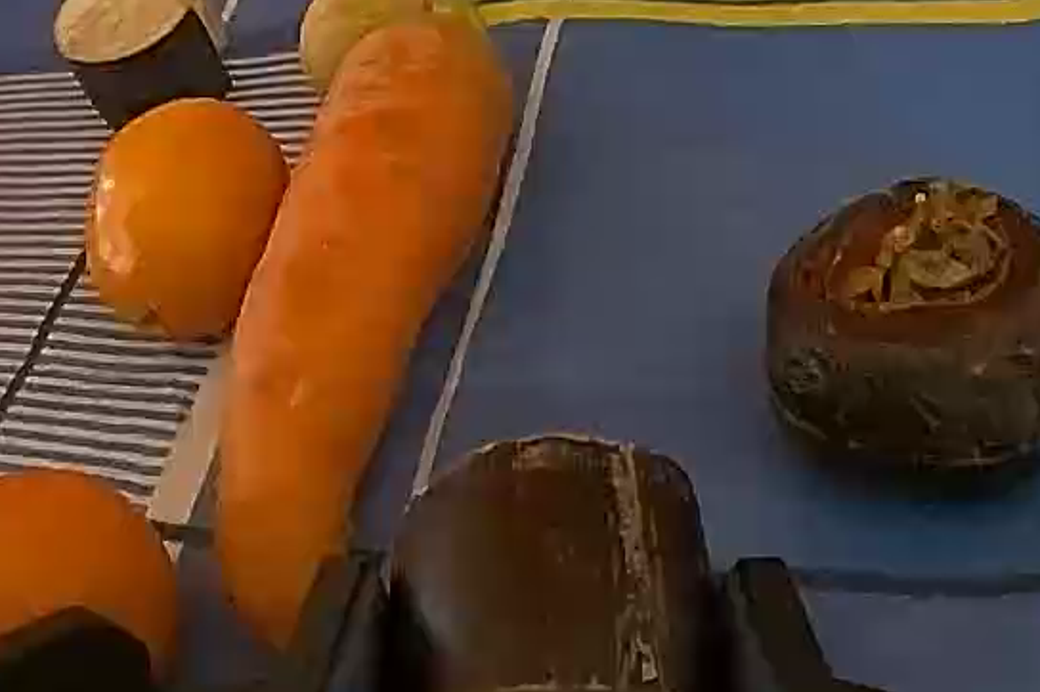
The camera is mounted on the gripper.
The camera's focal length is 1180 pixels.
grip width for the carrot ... 24 millimeters
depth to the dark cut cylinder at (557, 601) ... 105 millimeters
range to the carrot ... 164 millimeters
